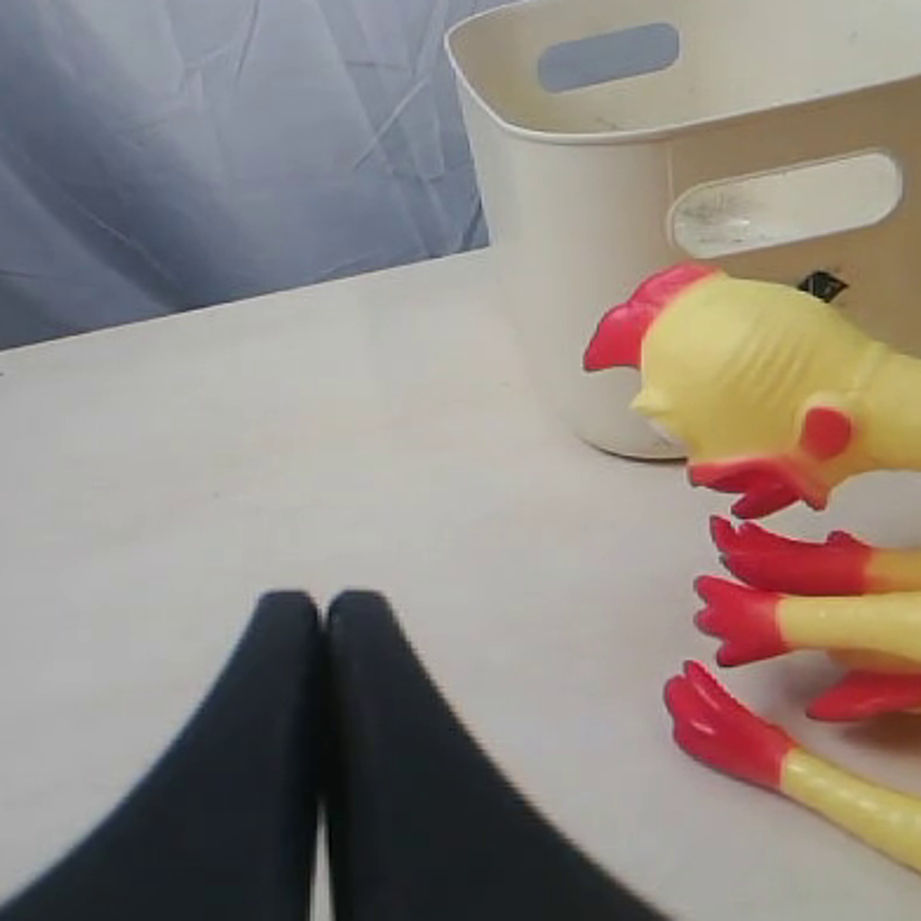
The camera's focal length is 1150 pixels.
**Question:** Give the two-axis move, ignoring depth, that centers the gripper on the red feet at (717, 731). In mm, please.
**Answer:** right 110 mm; down 136 mm

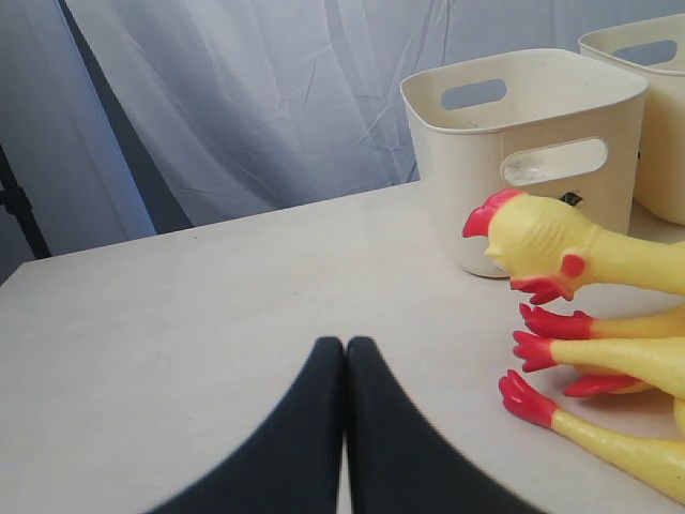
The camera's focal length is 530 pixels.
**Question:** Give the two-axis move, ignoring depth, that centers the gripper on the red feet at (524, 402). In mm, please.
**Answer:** right 109 mm; down 137 mm

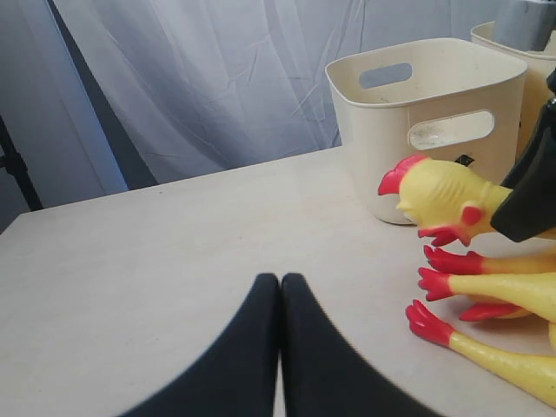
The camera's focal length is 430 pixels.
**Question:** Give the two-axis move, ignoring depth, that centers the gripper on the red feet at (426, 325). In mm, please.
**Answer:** right 110 mm; down 136 mm

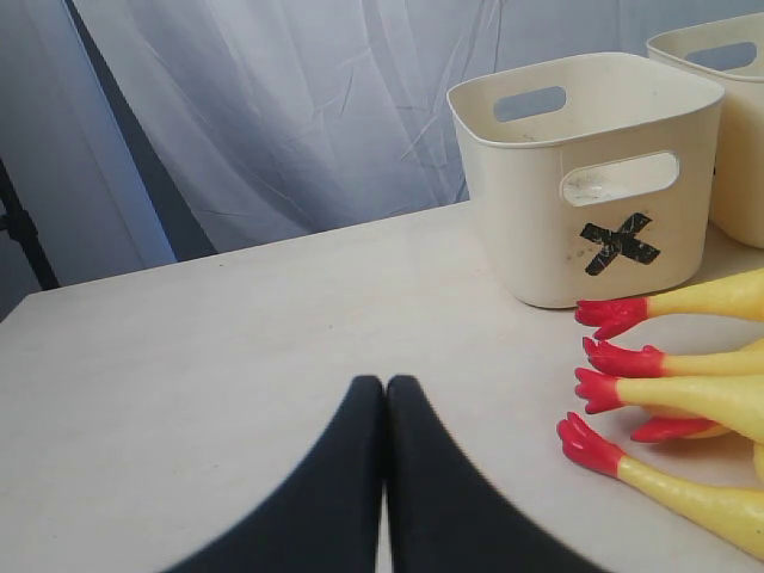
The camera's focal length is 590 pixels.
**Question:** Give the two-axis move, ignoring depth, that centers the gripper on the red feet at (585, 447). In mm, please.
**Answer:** right 110 mm; down 136 mm

